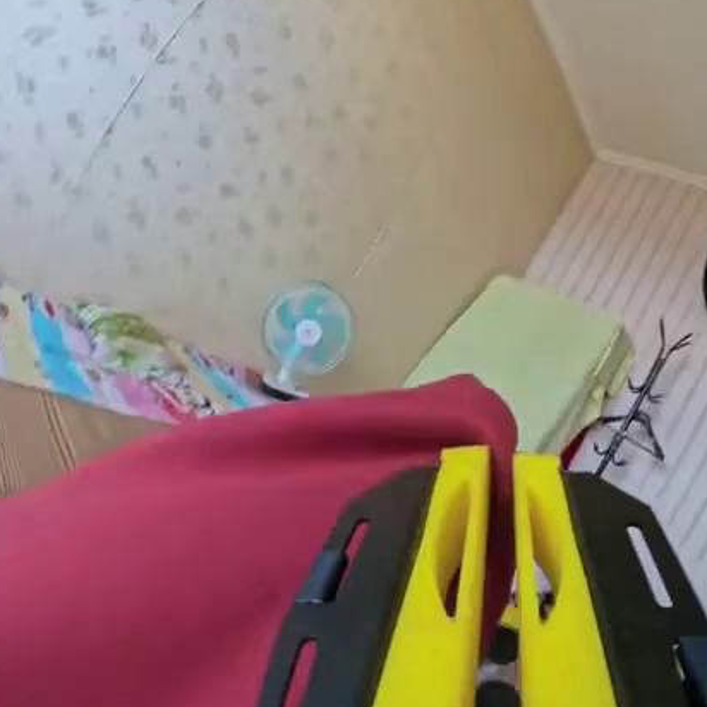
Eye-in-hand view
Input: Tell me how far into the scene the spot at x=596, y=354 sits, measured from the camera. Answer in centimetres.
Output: 229.3 centimetres.
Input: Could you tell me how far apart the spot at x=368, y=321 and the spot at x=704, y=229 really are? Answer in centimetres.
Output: 211.5 centimetres.
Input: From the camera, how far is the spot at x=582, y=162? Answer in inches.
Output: 117.7 inches.
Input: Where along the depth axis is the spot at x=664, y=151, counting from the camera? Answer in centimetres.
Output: 255.0 centimetres.
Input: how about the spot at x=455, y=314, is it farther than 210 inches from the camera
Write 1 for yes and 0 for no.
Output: 0
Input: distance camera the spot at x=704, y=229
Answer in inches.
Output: 95.8 inches.
